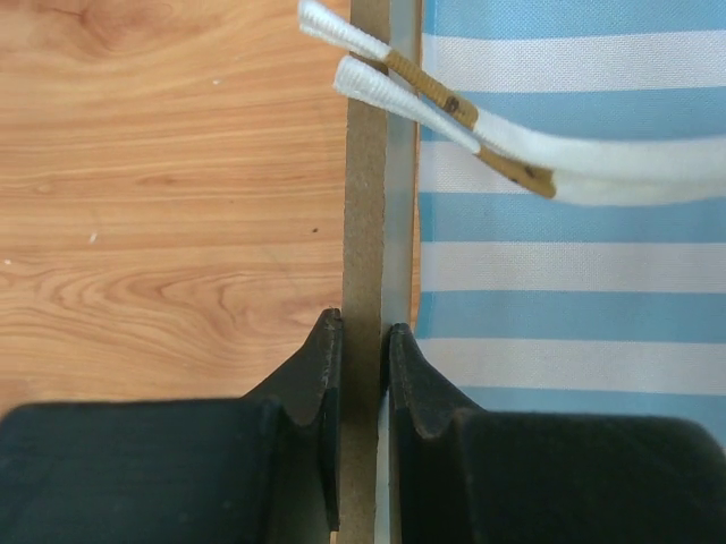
### Taking 7 inches as the threshold, is the point at (192, 177) beyond it from the camera? Return JSON.
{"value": true}

### How far back from the lens is the point at (469, 213) in inches? Return JSON.
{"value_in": 9.5}

### How far is the point at (480, 127) from me, looking through this camera in inches? Return JSON.
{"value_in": 8.9}

### how about the point at (453, 453), is it farther than 1.1 inches from the camera
Return JSON.
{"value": true}

### Please tell me whether the point at (532, 161) or the point at (420, 377) is farther from the camera. Return JSON.
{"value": "point at (532, 161)"}

### Using depth, how far is the point at (453, 453) from the point at (192, 177) in inches? Return JSON.
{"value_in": 10.6}

### What distance separates the point at (478, 288) from the camera in inches? Return JSON.
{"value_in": 9.6}

